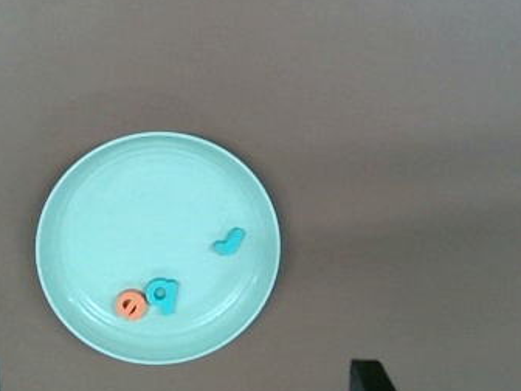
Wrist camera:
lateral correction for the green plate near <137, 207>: Left.
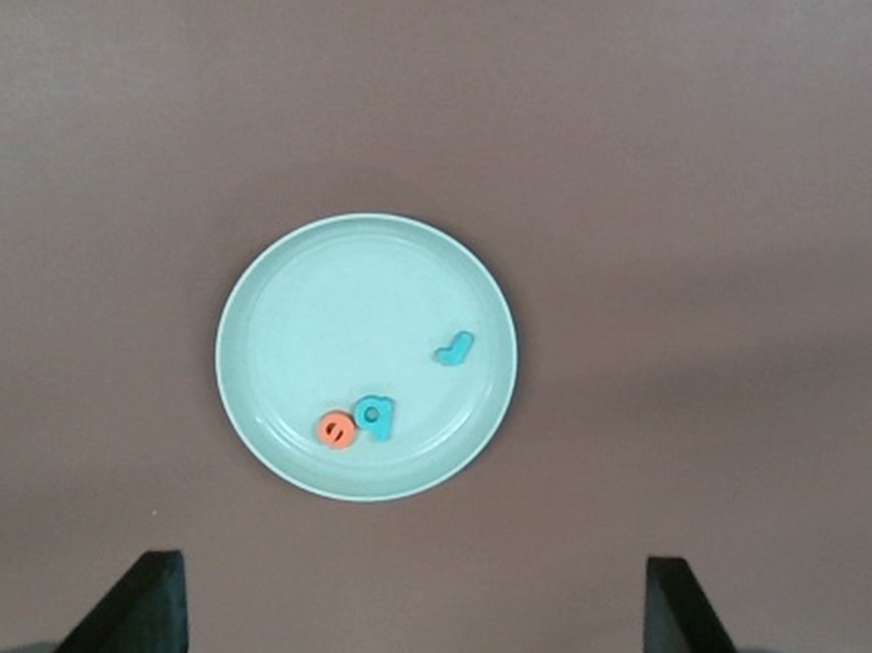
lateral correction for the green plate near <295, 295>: Left.
